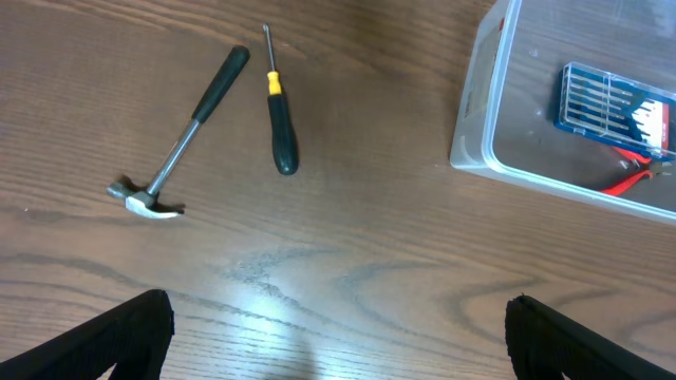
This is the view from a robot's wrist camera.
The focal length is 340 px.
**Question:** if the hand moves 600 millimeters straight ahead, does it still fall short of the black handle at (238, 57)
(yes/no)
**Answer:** no

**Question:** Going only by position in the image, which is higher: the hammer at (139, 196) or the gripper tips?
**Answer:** the hammer at (139, 196)

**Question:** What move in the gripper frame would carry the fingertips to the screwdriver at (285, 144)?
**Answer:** left 51 millimeters / down 31 millimeters / forward 239 millimeters

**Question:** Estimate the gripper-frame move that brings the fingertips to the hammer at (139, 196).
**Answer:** left 183 millimeters / down 70 millimeters / forward 206 millimeters

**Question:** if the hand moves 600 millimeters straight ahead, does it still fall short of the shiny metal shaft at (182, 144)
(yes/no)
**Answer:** no

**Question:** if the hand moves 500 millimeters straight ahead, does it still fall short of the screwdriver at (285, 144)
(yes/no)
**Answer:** no

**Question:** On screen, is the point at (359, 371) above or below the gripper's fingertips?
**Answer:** below

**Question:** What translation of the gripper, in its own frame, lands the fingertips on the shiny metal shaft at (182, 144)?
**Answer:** left 151 millimeters / down 31 millimeters / forward 240 millimeters

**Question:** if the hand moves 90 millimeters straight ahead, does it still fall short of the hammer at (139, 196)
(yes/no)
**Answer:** yes

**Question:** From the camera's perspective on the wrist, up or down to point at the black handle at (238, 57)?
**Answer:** up

